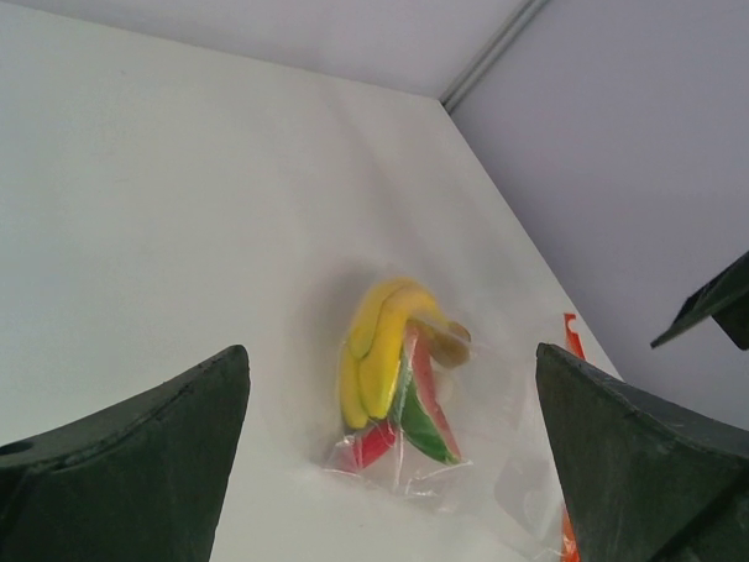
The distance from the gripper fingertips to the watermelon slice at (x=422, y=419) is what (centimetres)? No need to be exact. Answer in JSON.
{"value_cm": 27}
